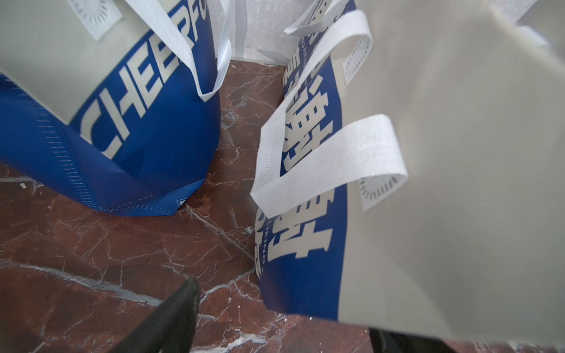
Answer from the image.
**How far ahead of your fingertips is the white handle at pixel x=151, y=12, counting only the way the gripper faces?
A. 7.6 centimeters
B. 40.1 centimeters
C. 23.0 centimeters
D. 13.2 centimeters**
A

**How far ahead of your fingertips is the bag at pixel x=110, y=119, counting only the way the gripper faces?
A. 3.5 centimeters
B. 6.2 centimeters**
B

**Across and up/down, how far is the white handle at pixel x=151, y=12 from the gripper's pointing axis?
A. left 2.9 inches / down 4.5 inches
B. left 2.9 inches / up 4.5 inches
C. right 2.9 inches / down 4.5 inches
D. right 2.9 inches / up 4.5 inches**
B

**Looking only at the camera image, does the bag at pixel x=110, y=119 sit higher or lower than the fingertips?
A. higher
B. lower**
A

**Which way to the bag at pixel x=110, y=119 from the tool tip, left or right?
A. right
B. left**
B

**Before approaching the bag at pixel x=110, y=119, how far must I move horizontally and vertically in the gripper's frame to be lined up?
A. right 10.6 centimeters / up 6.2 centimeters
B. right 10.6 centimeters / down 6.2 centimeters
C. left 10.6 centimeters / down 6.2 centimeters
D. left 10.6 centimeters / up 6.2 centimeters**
D

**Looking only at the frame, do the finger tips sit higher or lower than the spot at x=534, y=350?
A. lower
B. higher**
B

